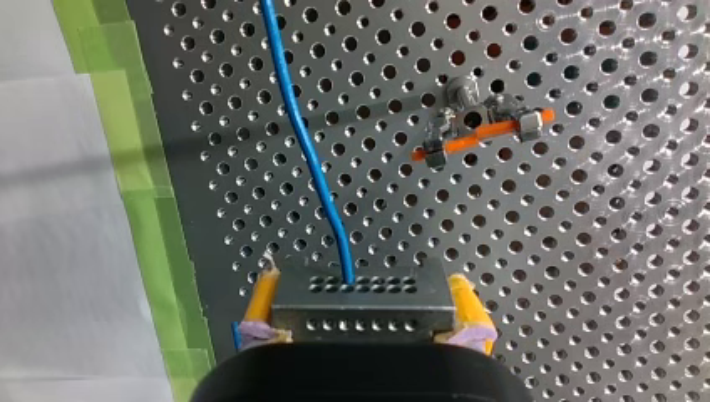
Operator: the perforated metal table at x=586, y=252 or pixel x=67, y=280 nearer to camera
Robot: perforated metal table at x=586, y=252
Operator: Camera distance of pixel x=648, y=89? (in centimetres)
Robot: 28.2
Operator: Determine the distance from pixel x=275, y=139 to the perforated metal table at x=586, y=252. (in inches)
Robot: 8.2
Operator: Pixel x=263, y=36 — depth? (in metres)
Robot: 0.306
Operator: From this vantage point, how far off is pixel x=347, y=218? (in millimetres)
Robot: 334
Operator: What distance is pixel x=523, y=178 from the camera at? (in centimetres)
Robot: 30.7
